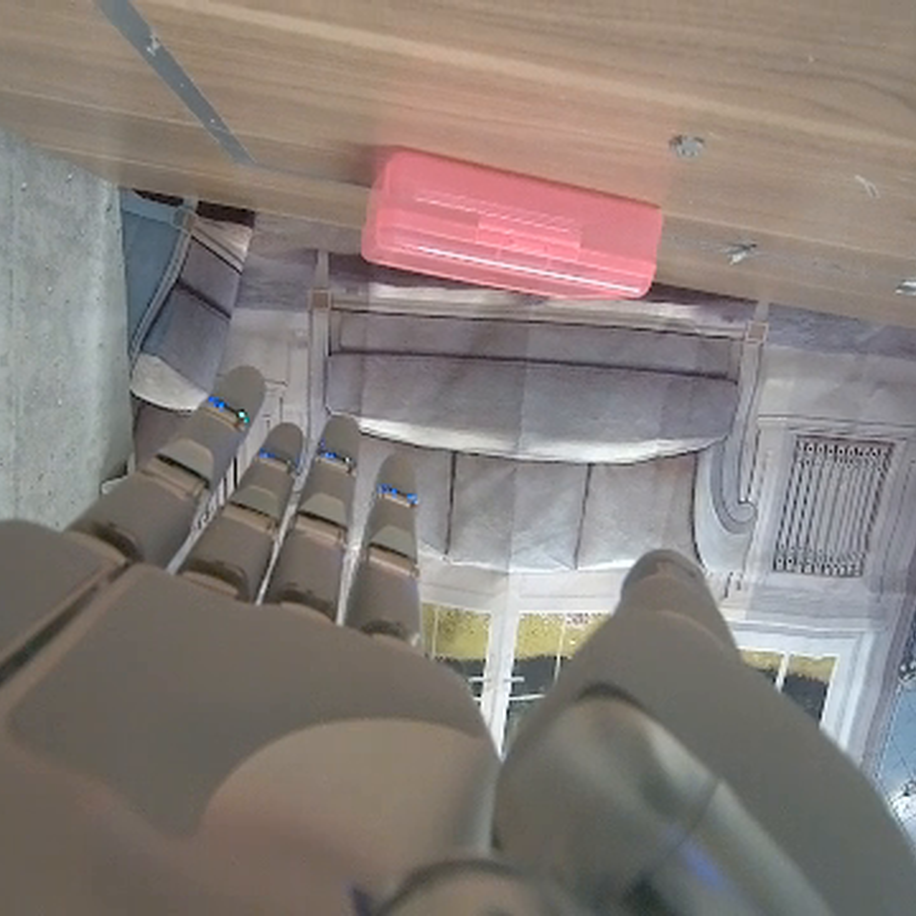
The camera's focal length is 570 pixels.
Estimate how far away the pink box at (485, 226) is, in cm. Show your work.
Actual span: about 20.4 cm
Edges: (370, 203), (654, 260)
Span in the image = sqrt((654 - 370)^2 + (260 - 203)^2) = 290 px
Depth = focal length * actual span / span in the image = 570 * 20.4 / 290 = 40.1 cm
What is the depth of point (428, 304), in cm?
76.9
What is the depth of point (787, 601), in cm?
86.1
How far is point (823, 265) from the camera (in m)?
0.493
